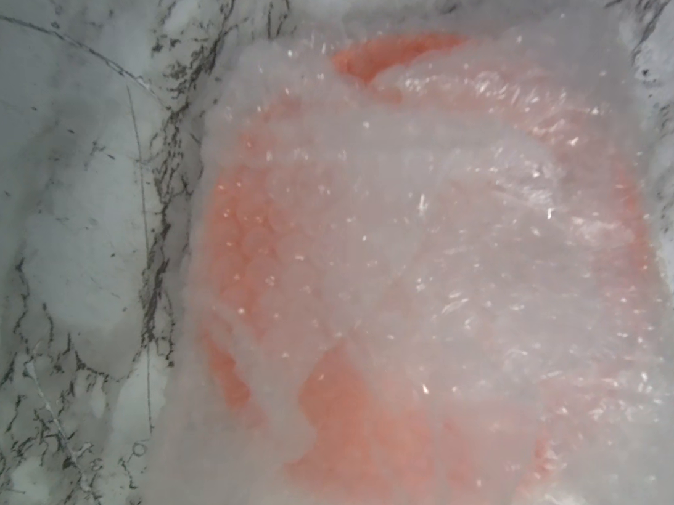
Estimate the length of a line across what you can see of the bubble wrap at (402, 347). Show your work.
Physical span ≈ 19.0 cm
Opposite edges: (175, 367), (671, 325)
Span in pixels = sqrt((671 - 175)^2 + (367 - 325)^2) = 498 px
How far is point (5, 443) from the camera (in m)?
0.16
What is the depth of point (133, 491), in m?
0.17
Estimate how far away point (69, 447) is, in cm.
16.3
